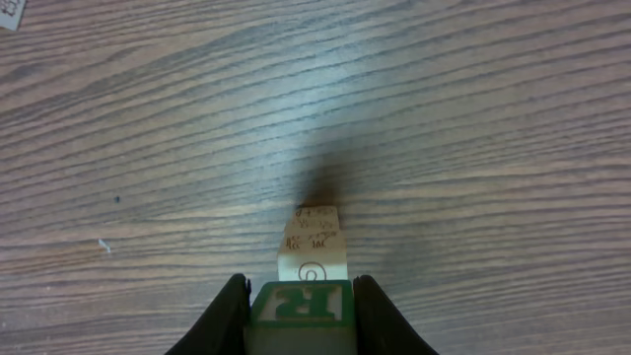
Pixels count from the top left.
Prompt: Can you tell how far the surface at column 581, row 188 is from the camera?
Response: 21.8 centimetres

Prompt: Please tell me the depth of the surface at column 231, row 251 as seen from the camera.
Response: 23.2 centimetres

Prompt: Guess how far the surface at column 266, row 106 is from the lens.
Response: 21.9 centimetres

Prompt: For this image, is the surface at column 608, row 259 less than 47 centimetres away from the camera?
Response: Yep

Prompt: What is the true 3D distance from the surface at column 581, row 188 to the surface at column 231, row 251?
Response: 24.9 centimetres

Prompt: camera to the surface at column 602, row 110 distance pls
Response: 21.1 centimetres

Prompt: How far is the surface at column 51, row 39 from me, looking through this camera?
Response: 21.8 centimetres

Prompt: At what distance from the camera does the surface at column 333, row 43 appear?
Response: 21.2 centimetres

